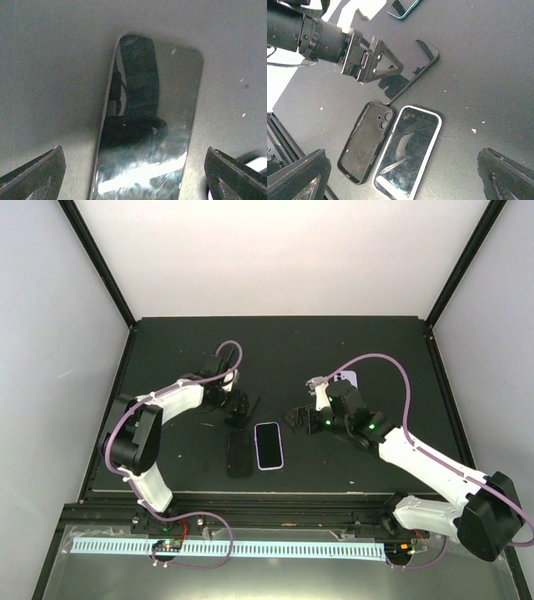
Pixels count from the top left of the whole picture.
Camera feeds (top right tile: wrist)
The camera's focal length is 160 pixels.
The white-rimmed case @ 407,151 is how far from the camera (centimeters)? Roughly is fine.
27 centimeters
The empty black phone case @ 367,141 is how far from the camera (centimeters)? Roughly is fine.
32 centimeters
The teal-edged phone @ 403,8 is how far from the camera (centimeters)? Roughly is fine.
41 centimeters
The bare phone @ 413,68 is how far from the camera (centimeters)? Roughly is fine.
33 centimeters
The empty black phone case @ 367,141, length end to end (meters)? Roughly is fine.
0.16 meters
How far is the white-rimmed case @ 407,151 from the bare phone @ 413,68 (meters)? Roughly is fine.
0.16 meters
